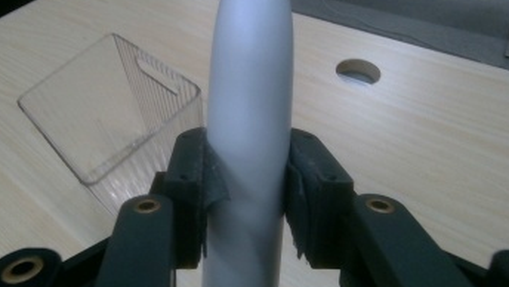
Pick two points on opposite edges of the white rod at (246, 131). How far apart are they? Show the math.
True span ≈ 2.4 cm
Endpoints: (207, 130), (289, 133)
Span in pixels = √((289 - 207)² + (133 - 130)²) = 82 px
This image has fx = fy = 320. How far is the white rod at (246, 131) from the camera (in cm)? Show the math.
Distance = focal length × true span / span in pixels = 320 × 2.4 / 82 = 9.4 cm
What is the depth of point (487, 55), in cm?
126.8
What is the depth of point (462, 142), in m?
0.302
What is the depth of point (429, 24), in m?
1.435
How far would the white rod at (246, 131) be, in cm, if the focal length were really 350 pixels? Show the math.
Distance = focal length × true span / span in pixels = 350 × 2.4 / 82 = 10.2 cm
